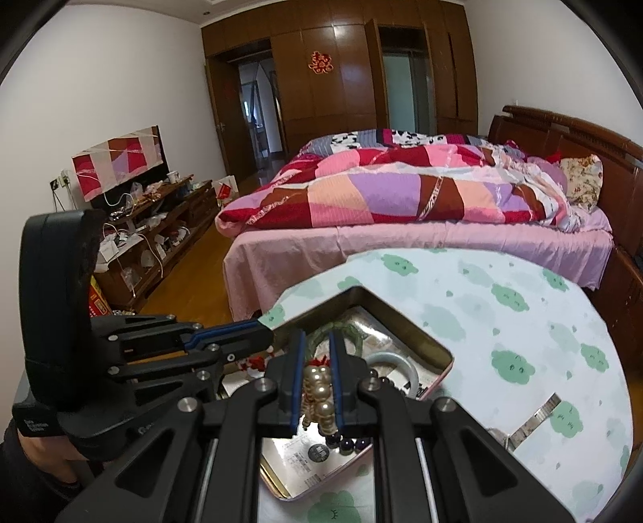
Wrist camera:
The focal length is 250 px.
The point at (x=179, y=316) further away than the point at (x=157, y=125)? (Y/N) N
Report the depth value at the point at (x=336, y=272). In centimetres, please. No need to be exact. 38
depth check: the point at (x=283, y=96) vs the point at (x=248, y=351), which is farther point at (x=283, y=96)
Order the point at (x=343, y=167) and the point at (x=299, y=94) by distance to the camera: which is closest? point at (x=343, y=167)
